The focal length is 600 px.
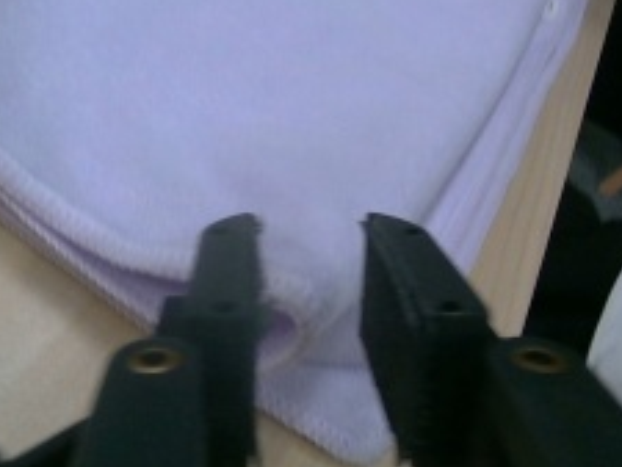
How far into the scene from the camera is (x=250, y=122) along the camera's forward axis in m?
0.182

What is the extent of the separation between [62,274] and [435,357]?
4.21 inches

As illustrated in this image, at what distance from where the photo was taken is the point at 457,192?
0.700 ft

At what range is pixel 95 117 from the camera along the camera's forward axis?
0.163 m

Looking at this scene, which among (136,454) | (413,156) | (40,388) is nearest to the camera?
(136,454)

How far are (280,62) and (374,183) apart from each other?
0.057 m

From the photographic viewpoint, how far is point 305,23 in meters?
0.221

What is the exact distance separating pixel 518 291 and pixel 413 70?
0.087m

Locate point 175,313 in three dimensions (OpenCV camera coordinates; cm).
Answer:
(-1.8, 1.1, 7.8)

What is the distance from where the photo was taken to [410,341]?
7.9 cm

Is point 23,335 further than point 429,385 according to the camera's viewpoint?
Yes

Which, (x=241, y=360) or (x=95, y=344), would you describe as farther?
(x=95, y=344)

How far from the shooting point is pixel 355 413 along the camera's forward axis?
0.150 m

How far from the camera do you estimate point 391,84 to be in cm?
21.5

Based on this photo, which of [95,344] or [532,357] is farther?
[95,344]

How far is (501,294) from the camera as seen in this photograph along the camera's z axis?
8.16 inches

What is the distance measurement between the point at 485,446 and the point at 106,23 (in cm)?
16.6

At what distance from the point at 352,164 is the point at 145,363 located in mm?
122

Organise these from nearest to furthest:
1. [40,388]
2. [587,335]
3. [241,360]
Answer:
[241,360] → [40,388] → [587,335]

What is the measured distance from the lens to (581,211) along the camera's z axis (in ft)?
1.194

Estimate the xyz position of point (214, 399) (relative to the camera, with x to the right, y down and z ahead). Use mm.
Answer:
(-12, 21, 74)

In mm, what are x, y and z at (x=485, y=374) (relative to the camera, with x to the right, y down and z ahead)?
(20, 17, 73)

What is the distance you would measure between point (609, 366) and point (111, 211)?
0.232 m
